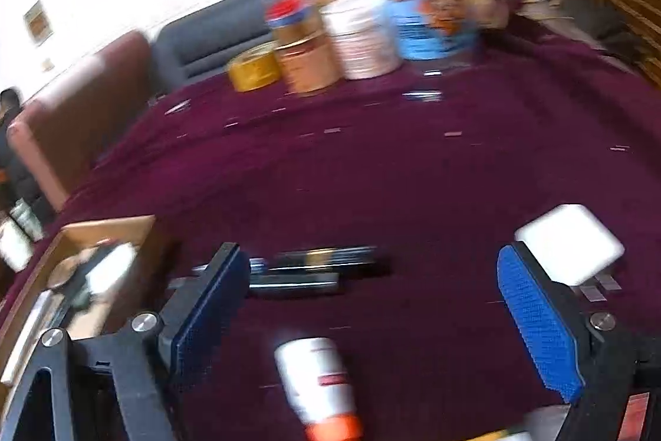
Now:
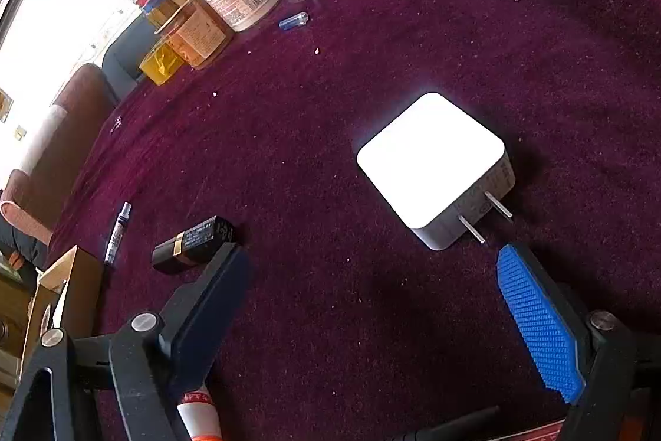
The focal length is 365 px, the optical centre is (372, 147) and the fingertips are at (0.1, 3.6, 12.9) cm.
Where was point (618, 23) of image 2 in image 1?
out of view
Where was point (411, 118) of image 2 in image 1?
[563, 216]
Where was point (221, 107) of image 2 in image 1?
[346, 145]
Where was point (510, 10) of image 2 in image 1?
[613, 155]
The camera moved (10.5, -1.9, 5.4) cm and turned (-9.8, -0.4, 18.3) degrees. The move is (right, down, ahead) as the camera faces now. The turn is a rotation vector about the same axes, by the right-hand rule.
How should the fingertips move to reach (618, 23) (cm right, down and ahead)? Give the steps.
In image 1: out of view, so can't triangulate
Depth ≈ 13.5 cm
Right of the camera ≈ 11.5 cm
Down from the camera ≈ -5.8 cm
From the fingertips = (right, down, depth) - fingertips = (11.5, -5.8, 13.5) - (0.1, 3.6, 12.9) = (11.4, -9.4, 0.6) cm
Is that point where the fingertips would close? no
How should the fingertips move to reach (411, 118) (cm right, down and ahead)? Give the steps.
In image 1: (563, 216)
Lens distortion: too large to triangulate
Depth ≈ 15.0 cm
Right of the camera = (x - centre x) × depth / focal length = (411 - 372) × 15.0 / 365 = 1.6 cm
Down from the camera = (y - centre y) × depth / focal length = (118 - 147) × 15.0 / 365 = -1.2 cm
From the fingertips = (right, down, depth) - fingertips = (1.6, -1.2, 15.0) - (0.1, 3.6, 12.9) = (1.5, -4.8, 2.1) cm
Is that point where the fingertips would close? no
